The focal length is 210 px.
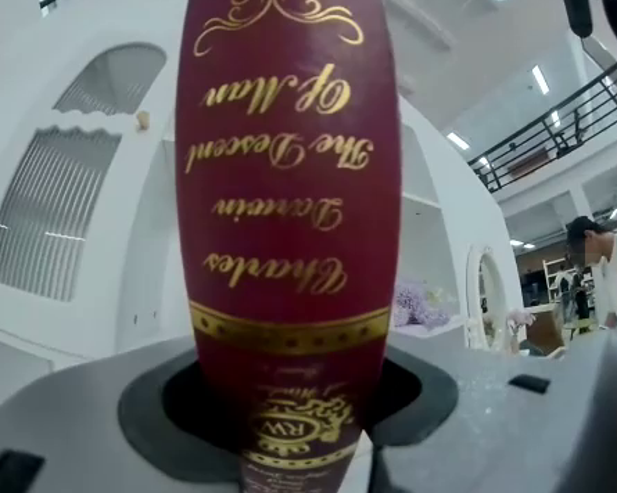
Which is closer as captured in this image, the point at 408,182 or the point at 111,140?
the point at 111,140

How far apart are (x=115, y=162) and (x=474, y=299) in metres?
1.380

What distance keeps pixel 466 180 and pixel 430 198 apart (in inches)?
47.77

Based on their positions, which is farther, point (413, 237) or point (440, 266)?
point (413, 237)

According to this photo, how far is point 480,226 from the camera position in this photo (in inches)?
49.42

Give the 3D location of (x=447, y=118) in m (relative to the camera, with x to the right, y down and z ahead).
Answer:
(3.372, -2.941, 4.027)

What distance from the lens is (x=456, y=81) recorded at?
11.015 feet

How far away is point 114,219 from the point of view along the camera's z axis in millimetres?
193

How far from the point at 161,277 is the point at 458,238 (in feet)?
4.247

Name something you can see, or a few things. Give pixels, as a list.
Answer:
- dark red book (290, 195)

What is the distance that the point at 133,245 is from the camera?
21.7cm

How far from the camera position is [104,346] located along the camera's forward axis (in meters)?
0.161

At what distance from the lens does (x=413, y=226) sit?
622 millimetres

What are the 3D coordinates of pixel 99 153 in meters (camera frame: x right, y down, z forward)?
(-0.299, -0.131, 0.196)

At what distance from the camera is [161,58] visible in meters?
0.269

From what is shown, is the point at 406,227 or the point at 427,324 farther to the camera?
the point at 406,227

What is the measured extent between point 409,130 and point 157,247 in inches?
31.50

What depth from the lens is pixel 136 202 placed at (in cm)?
21.1
